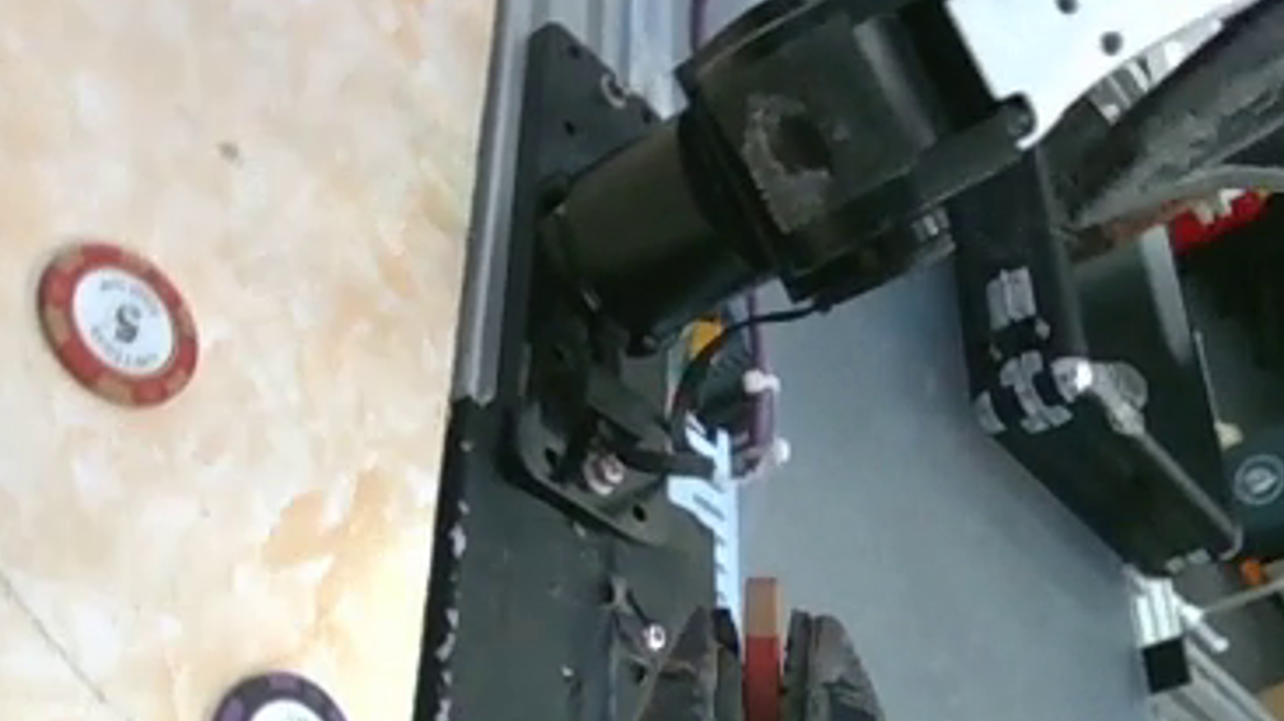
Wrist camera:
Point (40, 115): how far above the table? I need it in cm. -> 0.0
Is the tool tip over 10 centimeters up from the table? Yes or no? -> yes
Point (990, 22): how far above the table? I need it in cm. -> 16.4
